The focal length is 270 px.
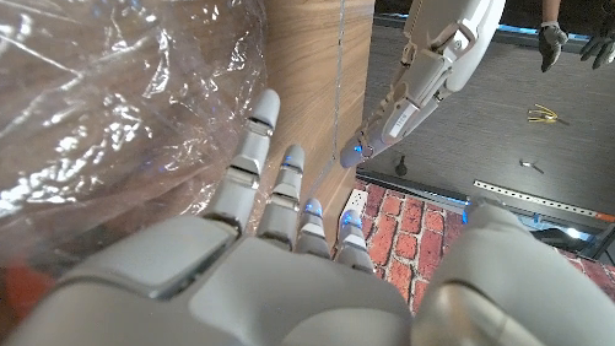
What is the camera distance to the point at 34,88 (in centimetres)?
12.6

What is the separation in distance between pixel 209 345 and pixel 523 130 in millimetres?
1902

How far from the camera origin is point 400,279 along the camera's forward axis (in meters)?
0.64

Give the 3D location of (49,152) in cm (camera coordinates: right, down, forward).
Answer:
(-10.7, -0.7, 13.3)

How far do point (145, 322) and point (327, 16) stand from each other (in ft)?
1.33

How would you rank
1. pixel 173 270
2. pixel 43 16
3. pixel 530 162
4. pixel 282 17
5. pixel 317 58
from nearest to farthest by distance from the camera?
pixel 173 270 → pixel 43 16 → pixel 282 17 → pixel 317 58 → pixel 530 162

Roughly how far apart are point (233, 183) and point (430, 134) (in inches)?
71.24

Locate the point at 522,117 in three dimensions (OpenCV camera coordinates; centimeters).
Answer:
(122.2, -29.6, 141.3)

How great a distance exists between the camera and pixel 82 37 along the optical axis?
13.8 centimetres

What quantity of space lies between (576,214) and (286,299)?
88.14 inches

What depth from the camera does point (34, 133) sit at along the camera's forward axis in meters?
0.13

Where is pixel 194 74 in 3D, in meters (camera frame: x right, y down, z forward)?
(-0.072, -0.060, 0.196)

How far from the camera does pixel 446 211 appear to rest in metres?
0.87

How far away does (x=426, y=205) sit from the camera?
2.935 ft

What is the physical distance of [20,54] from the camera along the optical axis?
0.397 ft

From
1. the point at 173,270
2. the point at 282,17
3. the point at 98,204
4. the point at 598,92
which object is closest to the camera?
the point at 173,270

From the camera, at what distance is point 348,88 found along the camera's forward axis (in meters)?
0.55

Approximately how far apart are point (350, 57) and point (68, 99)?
46.8 cm

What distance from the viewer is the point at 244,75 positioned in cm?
24.4

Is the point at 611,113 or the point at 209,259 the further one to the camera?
the point at 611,113

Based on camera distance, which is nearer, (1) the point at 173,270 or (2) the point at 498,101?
(1) the point at 173,270

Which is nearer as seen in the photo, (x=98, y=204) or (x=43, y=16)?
(x=43, y=16)

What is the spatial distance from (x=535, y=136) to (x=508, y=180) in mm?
301
